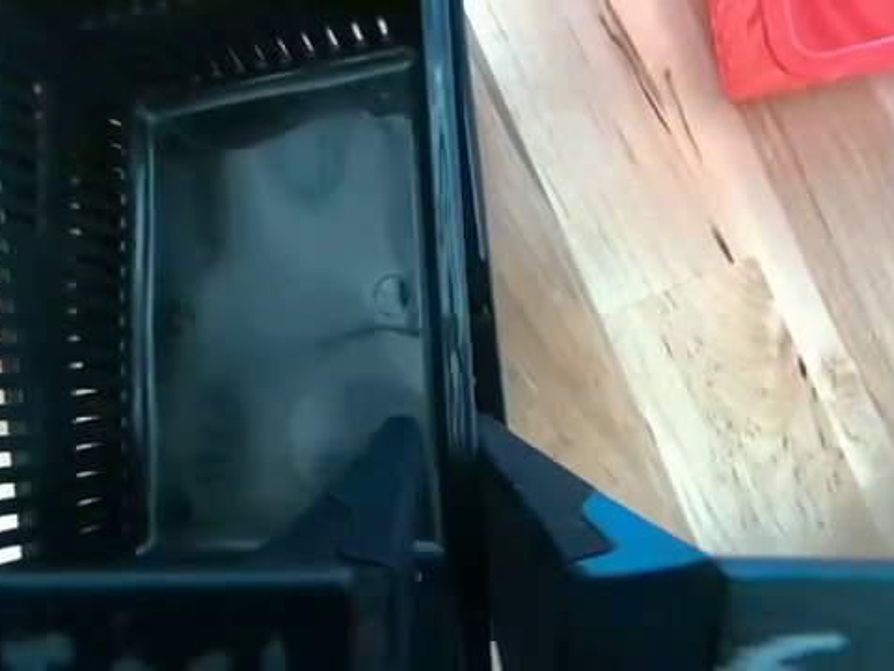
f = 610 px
If this photo were printed on thin paper and viewed from the front, which side would the black basket near (207, 276) be on, right or left?
Options: right | left
left
Which side edge of the image is the black basket near (207, 276) close to, left or right?
Options: right | left
left
